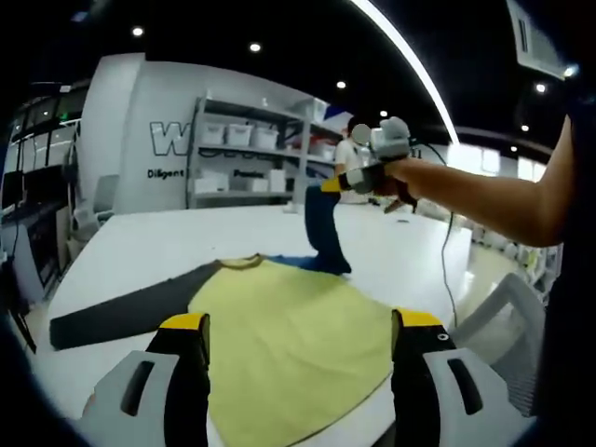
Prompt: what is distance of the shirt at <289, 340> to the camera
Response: 256 mm

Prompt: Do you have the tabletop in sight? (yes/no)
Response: yes

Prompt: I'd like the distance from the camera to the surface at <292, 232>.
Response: 800 mm

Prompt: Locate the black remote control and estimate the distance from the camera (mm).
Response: black remote control not found

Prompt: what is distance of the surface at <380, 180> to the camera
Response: 319 mm

